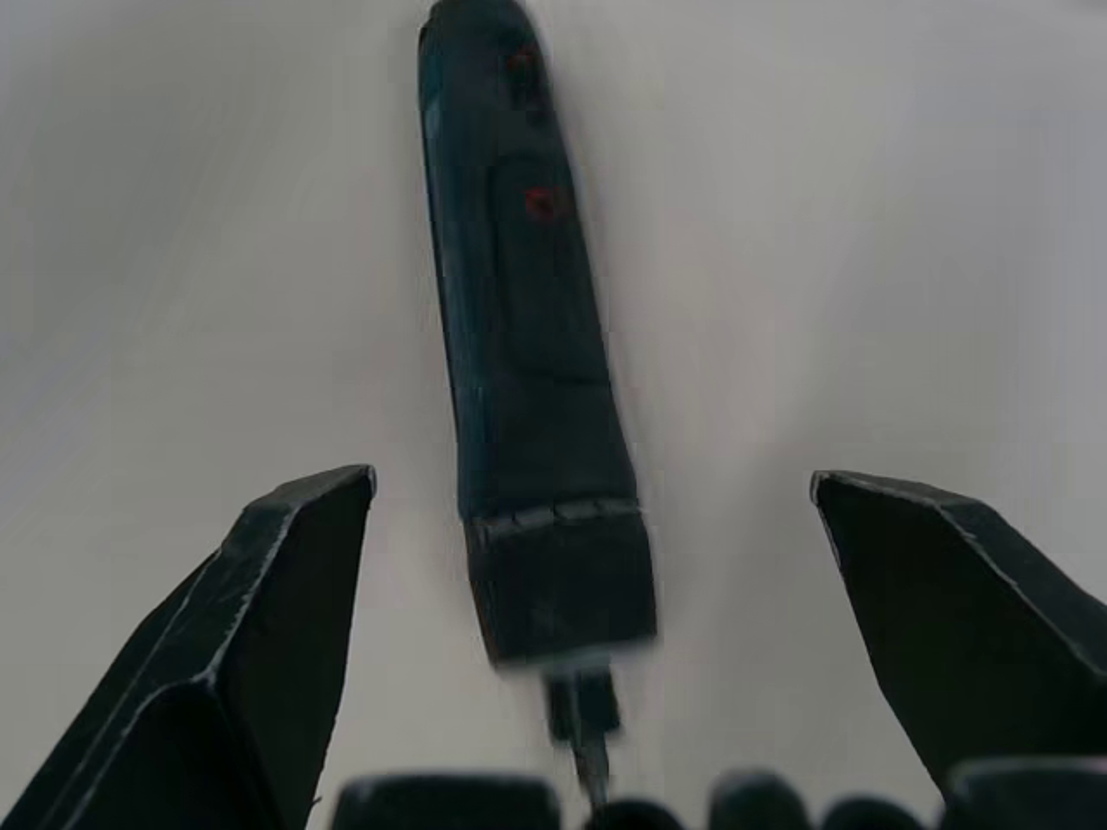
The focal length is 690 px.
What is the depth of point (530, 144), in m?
0.16
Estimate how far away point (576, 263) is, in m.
0.15
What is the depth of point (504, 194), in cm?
15.5
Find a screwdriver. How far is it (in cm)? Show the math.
Location: (547, 491)
Endpoints: (453, 414), (610, 390)
Span in the image = √((610 - 453)² + (414 - 390)²) = 159 px
Physical span ≈ 3.4 cm
Distance from the camera = focal length × physical span / span in the image = 690 × 3.4 / 159 = 14.8 cm
